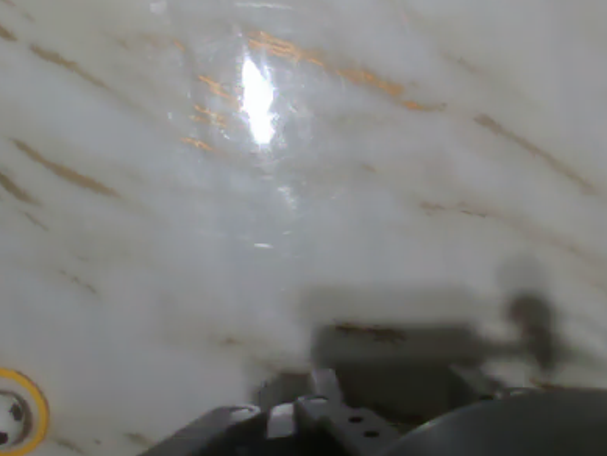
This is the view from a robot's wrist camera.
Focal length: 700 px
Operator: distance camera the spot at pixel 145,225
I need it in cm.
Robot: Its depth is about 45.3 centimeters.
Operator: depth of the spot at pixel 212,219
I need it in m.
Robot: Depth: 0.454 meters.
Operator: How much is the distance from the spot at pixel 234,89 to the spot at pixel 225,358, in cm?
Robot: That's roughly 17.4 centimeters.
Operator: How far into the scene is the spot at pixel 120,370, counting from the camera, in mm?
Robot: Its depth is about 455 millimeters.
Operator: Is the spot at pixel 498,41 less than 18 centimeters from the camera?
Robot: no
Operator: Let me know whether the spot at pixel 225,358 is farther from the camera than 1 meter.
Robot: no
